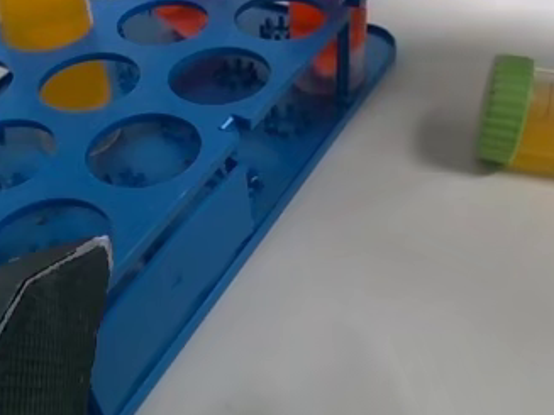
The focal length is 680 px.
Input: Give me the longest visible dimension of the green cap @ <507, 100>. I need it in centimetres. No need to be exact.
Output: Around 3 centimetres, longest side.
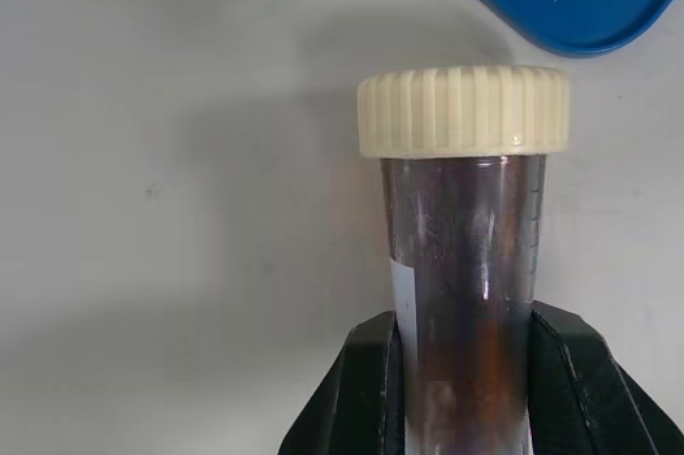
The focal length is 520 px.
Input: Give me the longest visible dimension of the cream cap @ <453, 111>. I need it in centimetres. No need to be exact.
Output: Around 3 centimetres, longest side.
